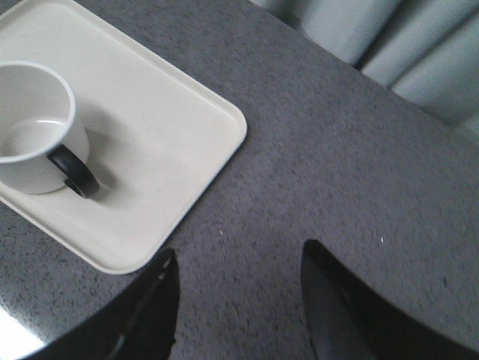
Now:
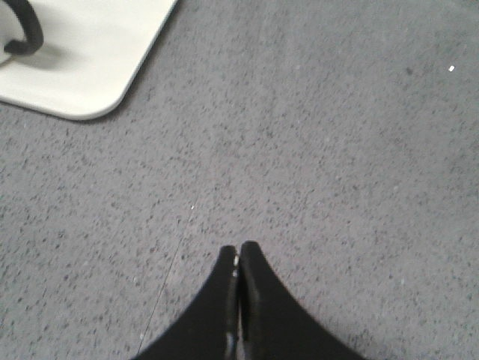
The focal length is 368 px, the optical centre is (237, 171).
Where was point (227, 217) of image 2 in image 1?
out of view
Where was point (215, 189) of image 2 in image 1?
out of view
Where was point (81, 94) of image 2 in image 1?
[120, 239]
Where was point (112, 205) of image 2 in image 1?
out of view
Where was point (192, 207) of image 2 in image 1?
out of view
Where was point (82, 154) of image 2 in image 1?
hidden
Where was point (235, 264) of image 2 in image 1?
on the gripper
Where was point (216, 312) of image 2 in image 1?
on the gripper
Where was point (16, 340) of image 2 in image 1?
out of view
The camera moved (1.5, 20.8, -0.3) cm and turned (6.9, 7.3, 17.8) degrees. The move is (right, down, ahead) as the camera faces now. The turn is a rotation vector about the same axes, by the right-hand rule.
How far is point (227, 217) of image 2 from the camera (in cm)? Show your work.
Match in image 1: out of view, so can't triangulate
Depth by eye ≈ 28.0 cm
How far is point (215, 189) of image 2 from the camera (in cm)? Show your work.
Match in image 1: out of view, so can't triangulate
Depth by eye ≈ 29.1 cm
